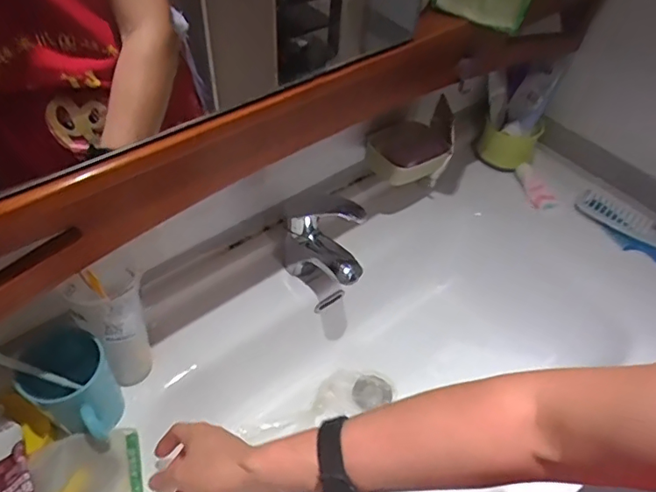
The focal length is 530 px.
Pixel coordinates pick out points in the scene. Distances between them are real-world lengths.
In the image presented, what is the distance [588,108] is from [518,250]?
32.7 centimetres

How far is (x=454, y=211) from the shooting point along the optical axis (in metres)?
0.890

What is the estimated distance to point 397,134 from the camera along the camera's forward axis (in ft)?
2.594

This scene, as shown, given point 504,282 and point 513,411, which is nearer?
point 513,411

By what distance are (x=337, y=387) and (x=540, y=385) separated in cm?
48.0

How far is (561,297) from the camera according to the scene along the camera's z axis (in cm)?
83.6

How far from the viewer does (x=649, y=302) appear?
78.7 cm

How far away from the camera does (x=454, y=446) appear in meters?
0.374

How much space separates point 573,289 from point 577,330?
0.064 metres

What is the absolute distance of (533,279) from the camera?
0.854 metres

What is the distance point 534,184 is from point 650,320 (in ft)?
0.893

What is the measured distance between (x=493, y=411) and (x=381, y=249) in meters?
0.516

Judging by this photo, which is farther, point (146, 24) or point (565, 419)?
point (146, 24)

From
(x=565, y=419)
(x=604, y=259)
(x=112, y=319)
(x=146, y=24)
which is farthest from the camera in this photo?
(x=604, y=259)

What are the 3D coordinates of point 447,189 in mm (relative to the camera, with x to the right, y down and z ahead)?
(201, -95, 895)

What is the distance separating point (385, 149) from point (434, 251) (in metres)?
0.195

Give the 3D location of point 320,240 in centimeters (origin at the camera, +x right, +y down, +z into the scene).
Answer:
(-1.1, -0.8, 71.1)

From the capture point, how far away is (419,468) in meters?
0.386

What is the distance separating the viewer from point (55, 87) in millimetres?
738

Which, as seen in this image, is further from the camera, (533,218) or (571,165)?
(571,165)

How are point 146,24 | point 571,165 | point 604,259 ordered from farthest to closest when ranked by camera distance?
point 571,165, point 604,259, point 146,24

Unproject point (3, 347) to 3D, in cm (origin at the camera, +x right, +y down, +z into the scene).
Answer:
(-31.2, 9.7, 50.9)

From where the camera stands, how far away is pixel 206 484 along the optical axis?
1.489 feet
